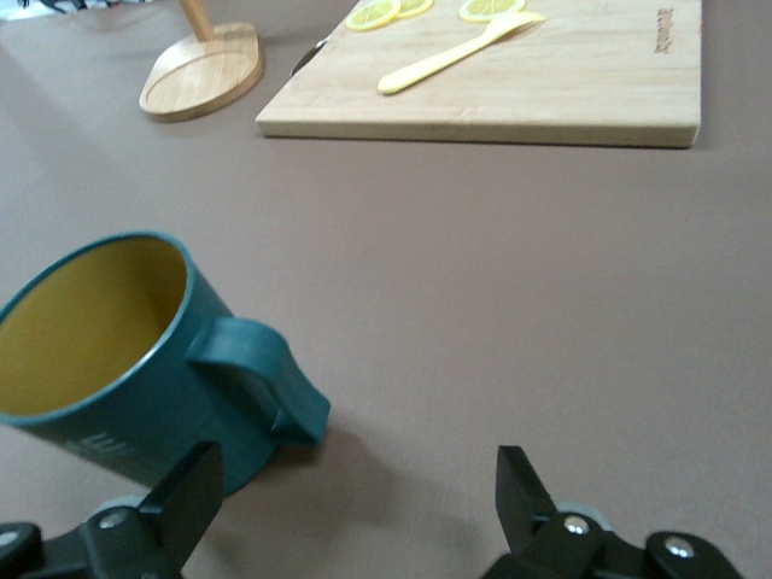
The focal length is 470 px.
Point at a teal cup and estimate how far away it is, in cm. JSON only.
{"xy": [212, 376], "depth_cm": 16.1}
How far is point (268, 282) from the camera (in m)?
0.292
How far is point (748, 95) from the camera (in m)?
0.301
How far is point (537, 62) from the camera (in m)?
0.355
